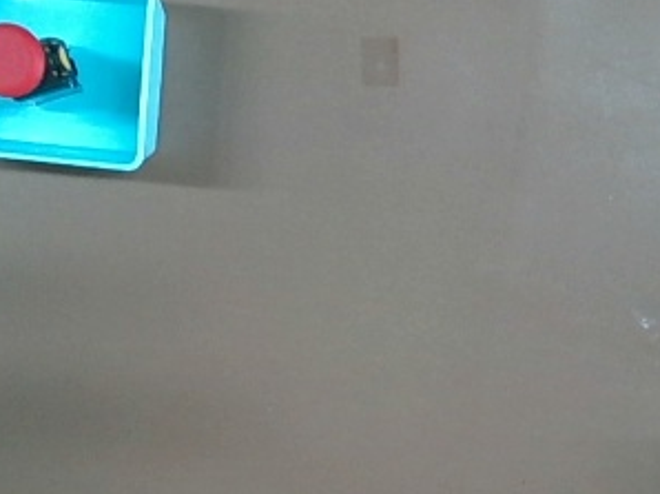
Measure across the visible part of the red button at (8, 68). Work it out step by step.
Actual size ~ 3.7 cm
Edge pixels: (8, 23), (8, 96)
Size in the image = 96 - 23 = 73 px
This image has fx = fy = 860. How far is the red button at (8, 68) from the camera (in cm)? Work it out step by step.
Distance = focal length * actual size / size in the image = 860 * 3.7 / 73 = 43.6 cm
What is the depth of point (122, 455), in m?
0.573
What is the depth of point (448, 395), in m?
0.578
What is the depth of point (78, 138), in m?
0.541
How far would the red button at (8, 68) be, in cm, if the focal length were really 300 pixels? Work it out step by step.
Distance = focal length * actual size / size in the image = 300 * 3.7 / 73 = 15.2 cm
